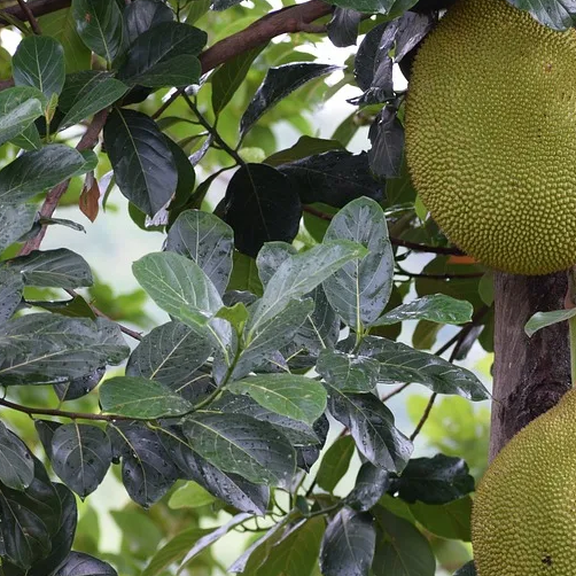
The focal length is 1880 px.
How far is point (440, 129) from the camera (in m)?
2.080
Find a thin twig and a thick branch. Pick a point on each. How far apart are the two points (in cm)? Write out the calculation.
Thin twig: at (62, 187), depth ≈ 204.6 cm
Thick branch: at (264, 32), depth ≈ 222.1 cm
Difference across the image ≈ 27.8 cm
Depth difference = 222.1 - 204.6 = 17.5 cm
Distance = sqrt(difference across the image^2 + depth difference^2) = sqrt(27.8^2 + 17.5^2) = 32.8 cm
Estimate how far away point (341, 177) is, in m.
2.498
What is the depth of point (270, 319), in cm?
182.3
